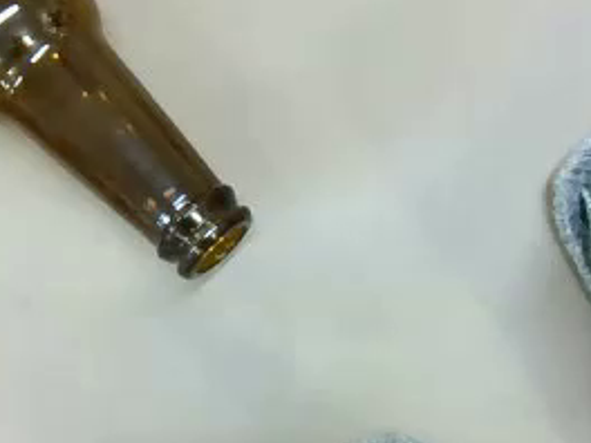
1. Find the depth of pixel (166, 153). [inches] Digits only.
8.5
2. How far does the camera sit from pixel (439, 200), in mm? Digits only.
246
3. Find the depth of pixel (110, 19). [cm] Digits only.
25.9
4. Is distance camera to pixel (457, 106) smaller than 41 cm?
yes
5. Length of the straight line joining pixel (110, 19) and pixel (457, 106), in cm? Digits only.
11.6
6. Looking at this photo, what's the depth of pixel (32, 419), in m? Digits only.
0.236
